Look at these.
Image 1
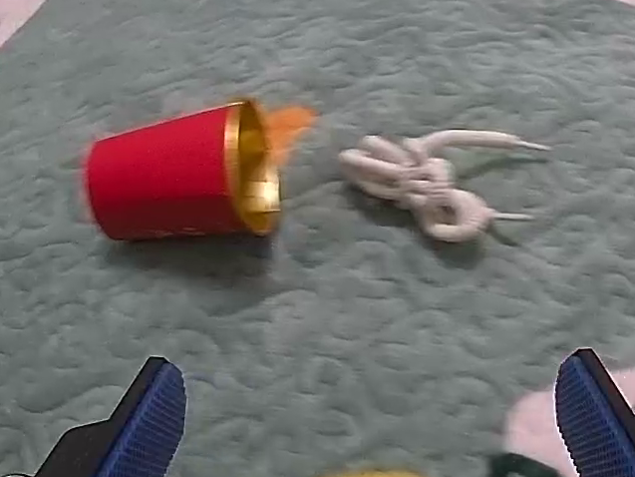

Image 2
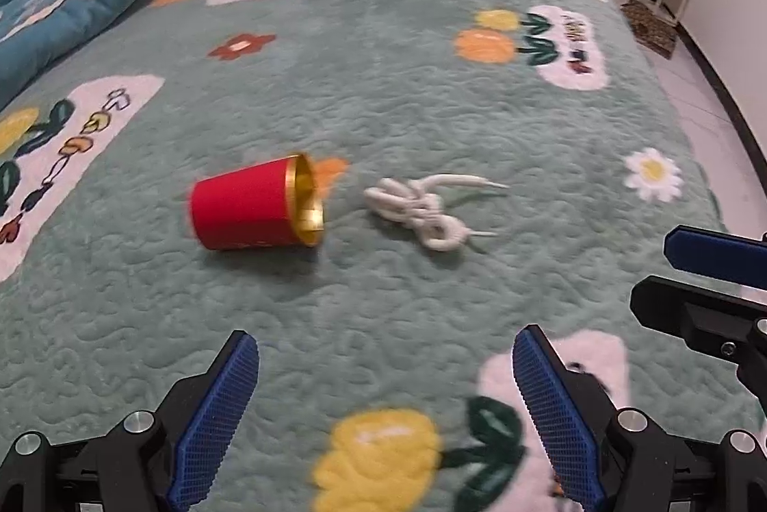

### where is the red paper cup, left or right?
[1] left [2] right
[1]

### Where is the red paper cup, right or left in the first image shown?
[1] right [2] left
[2]

